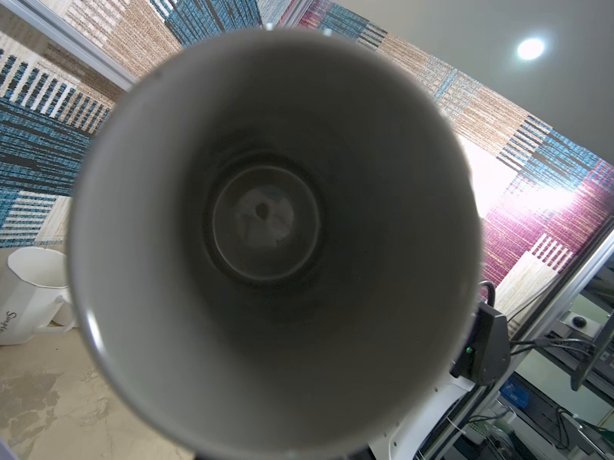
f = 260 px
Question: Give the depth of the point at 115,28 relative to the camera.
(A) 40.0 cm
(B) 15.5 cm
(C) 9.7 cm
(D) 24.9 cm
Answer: A

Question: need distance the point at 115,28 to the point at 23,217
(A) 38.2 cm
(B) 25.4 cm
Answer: A

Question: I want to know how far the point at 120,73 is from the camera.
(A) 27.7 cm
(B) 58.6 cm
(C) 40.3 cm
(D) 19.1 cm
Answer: C

